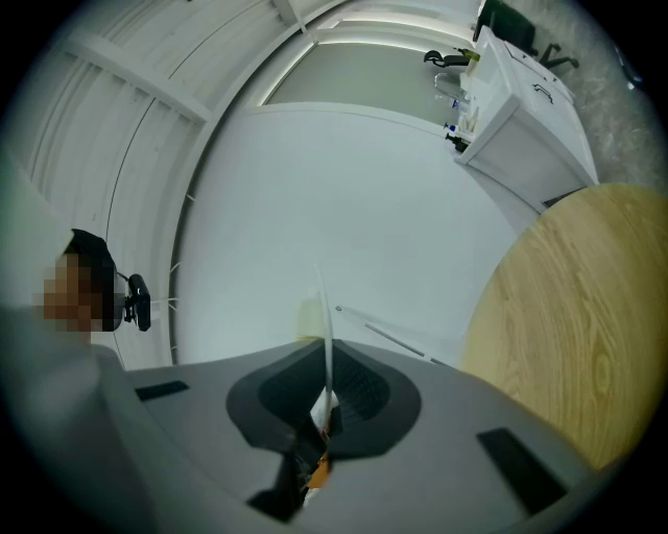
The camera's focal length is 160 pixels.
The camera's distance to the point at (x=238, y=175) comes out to 37.1 in.
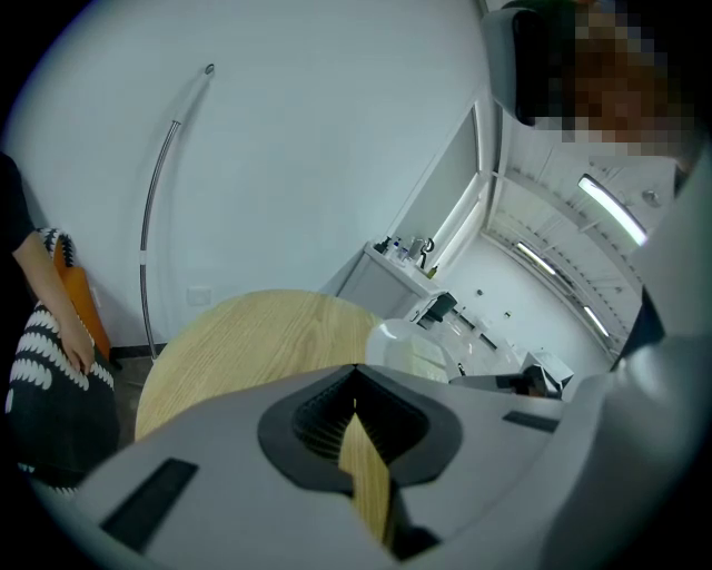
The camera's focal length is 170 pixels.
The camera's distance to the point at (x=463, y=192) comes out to 74.8 in.
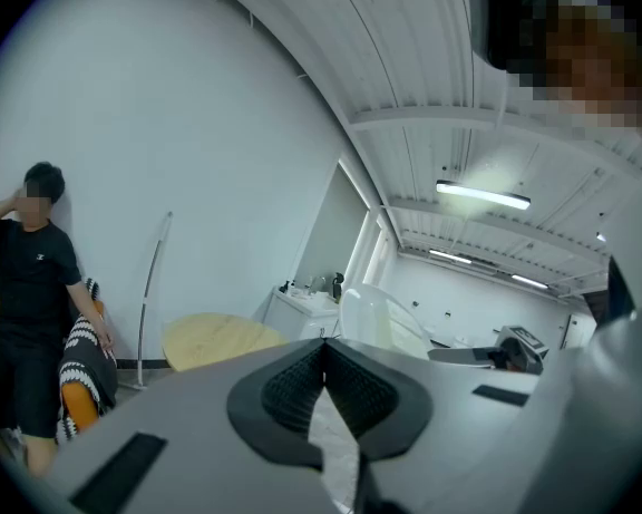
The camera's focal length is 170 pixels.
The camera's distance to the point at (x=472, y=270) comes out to 139.7 in.
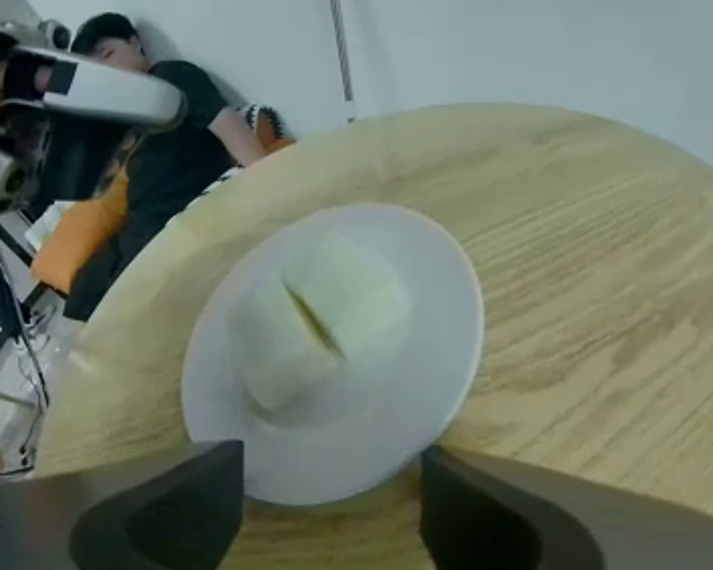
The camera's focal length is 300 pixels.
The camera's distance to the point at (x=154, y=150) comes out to 25.7 in.
